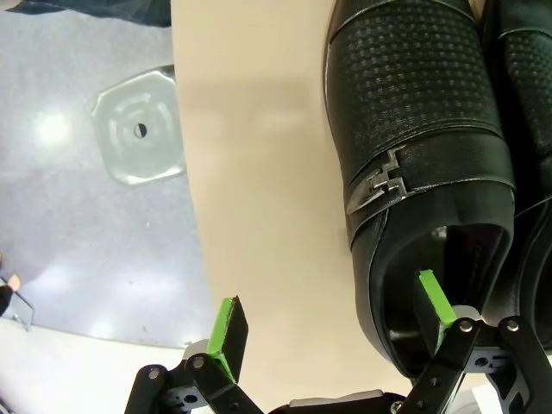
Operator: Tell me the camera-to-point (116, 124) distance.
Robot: Approximately 0.679 m.
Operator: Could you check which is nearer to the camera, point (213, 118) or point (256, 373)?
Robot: Point (213, 118).
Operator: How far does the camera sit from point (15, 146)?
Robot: Approximately 1.140 m.
